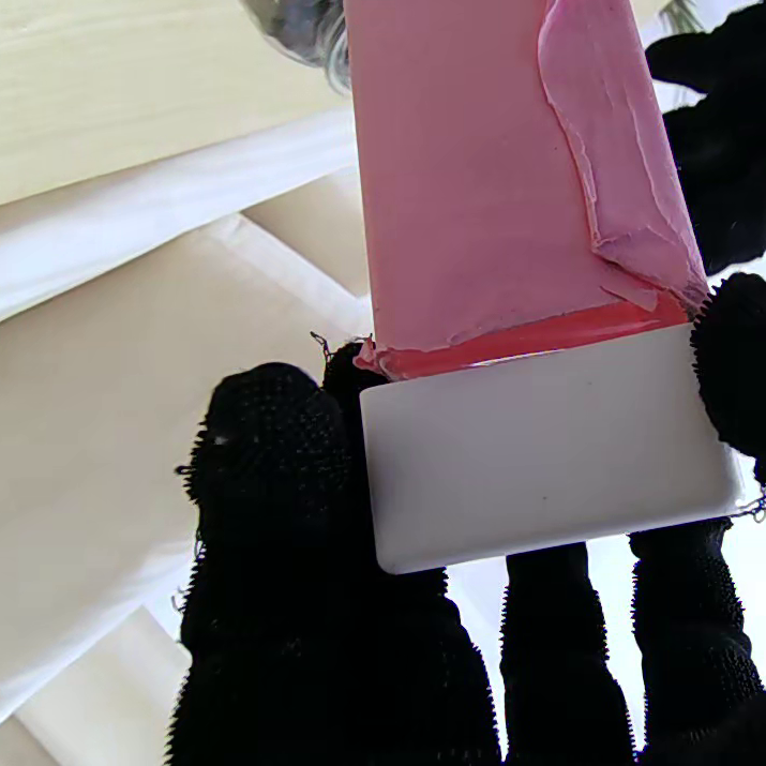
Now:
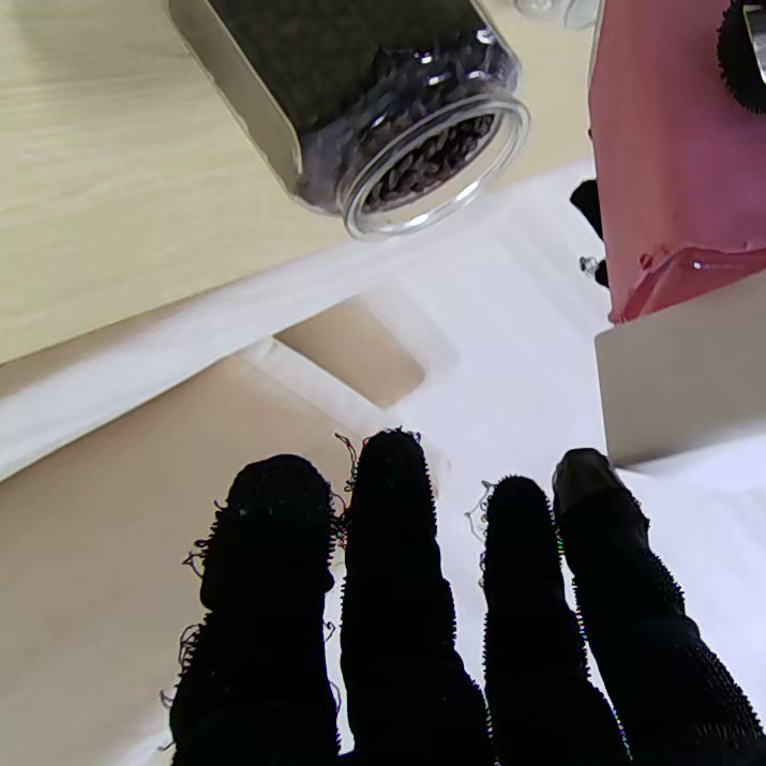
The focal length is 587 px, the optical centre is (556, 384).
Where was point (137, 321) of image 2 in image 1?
[91, 185]
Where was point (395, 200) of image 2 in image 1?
hidden
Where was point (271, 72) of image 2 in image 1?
out of view
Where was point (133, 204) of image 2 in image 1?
[82, 45]
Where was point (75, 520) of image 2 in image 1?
[35, 390]
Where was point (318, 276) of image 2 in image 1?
[288, 151]
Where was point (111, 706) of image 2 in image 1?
[84, 571]
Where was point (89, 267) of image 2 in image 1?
[35, 116]
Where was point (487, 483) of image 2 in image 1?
hidden
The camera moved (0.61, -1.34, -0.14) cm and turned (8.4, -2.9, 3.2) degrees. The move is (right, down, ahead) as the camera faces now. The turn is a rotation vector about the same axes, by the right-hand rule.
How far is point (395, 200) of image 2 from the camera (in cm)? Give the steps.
In image 1: hidden, so can't triangulate
Depth ≈ 27.4 cm
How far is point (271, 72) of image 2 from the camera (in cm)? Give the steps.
In image 1: out of view, so can't triangulate
Depth ≈ 21.6 cm
